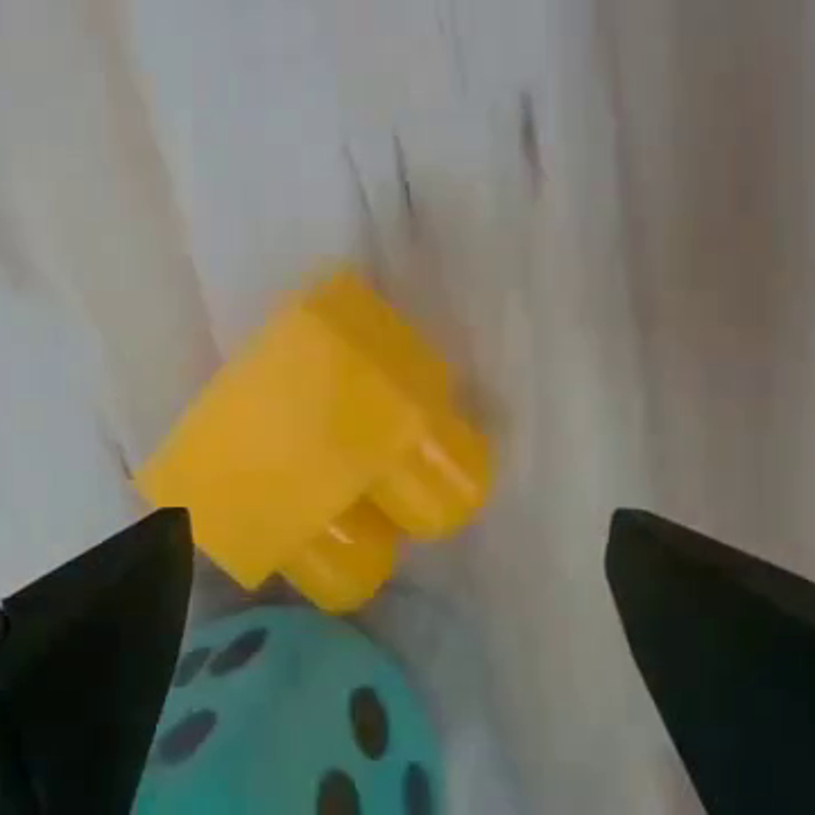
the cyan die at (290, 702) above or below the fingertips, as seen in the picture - below
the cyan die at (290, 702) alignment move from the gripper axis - 23 mm to the left and 70 mm down
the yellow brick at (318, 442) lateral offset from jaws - 15 mm to the left
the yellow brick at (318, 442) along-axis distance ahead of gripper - 43 mm
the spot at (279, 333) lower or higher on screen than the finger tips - higher
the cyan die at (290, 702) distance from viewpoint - 176 mm
